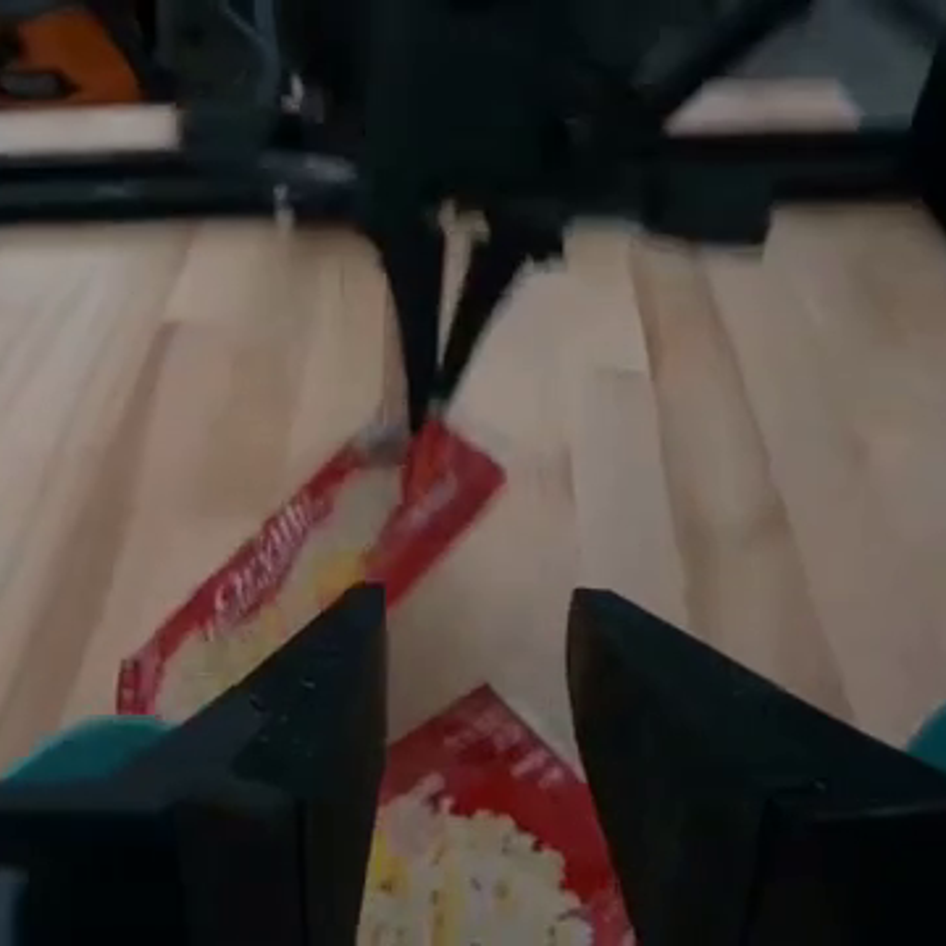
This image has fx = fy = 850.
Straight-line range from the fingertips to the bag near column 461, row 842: 10.8 cm.
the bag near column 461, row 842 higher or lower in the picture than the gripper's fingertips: Lower.
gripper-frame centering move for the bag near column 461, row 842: 0.1 cm to the right, 9.0 cm down.
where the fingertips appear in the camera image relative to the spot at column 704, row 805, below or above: Above.
